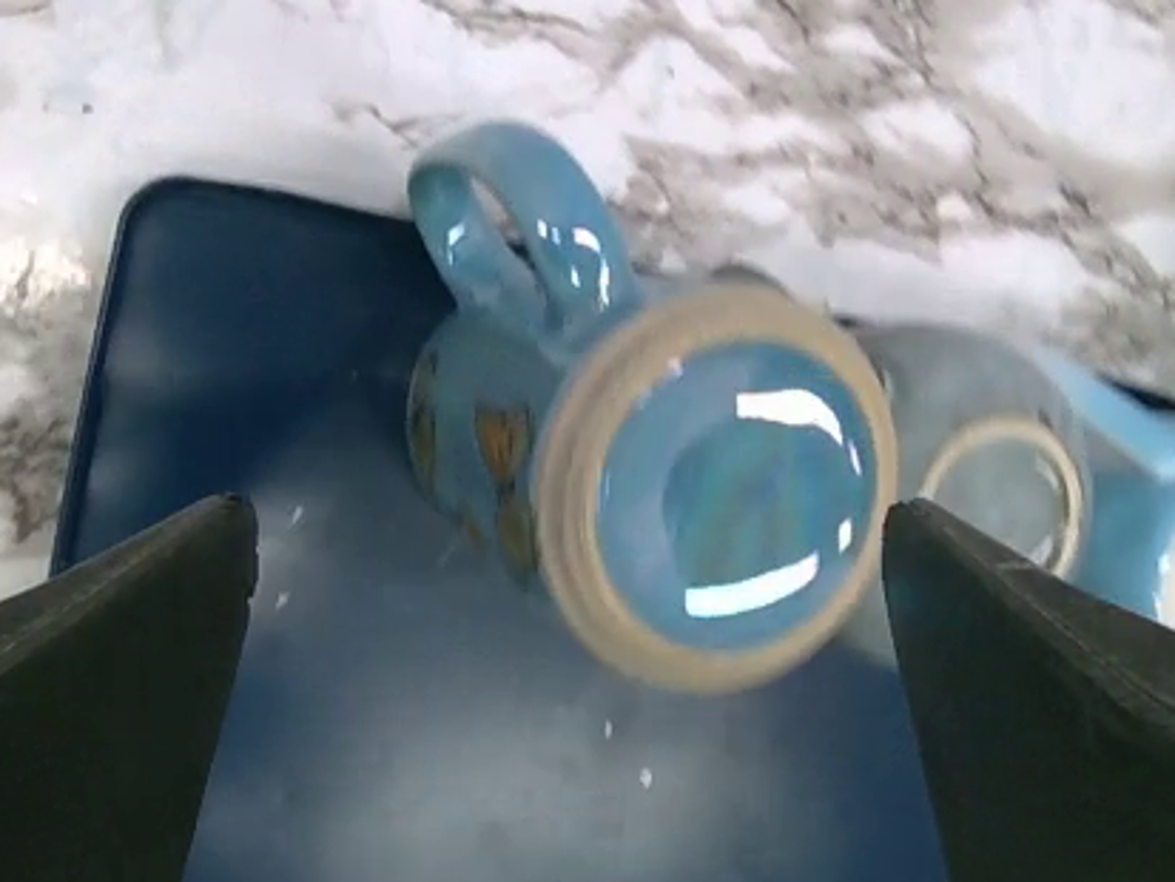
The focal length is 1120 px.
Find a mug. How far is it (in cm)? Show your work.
Position in the image: (667, 448)
Edges: (512, 574), (705, 278)
Span in the image = √((705 - 512)² + (574 - 278)²) = 353 px
True span ≈ 7.2 cm
Distance = focal length × true span / span in the image = 1120 × 7.2 / 353 = 22.8 cm
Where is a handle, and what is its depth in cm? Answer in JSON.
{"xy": [578, 277], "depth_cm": 22.3}
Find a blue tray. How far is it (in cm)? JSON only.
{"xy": [450, 803], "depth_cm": 32.8}
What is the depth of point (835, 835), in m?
0.378
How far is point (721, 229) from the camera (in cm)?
34.6
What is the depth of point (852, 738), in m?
0.378
